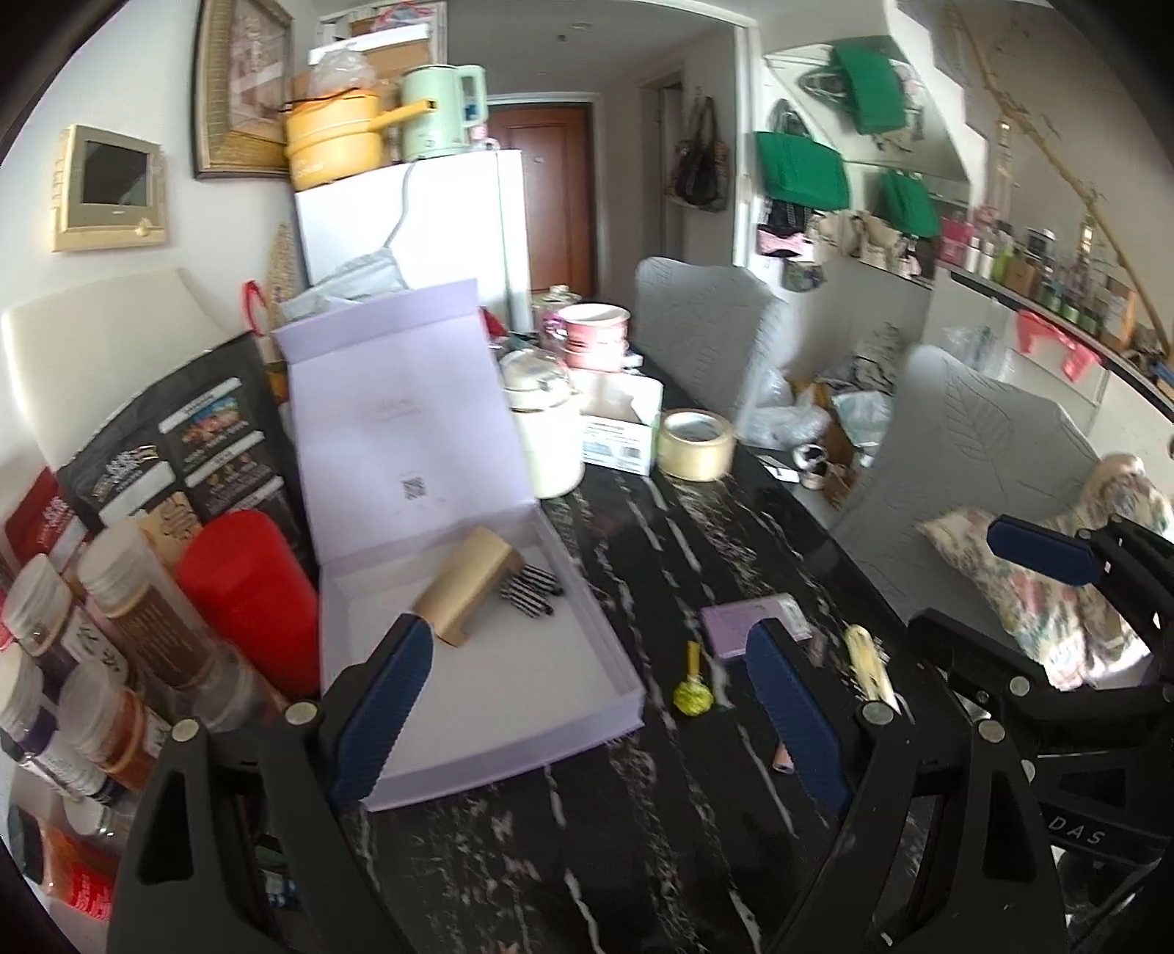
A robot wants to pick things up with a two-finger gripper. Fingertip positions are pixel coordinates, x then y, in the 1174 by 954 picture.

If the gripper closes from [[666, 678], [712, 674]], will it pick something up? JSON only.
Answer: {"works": true}

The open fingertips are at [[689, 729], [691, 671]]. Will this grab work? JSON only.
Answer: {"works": false, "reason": "finger_hits_object"}

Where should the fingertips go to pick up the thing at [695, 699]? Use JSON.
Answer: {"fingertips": [[670, 680], [708, 677]]}

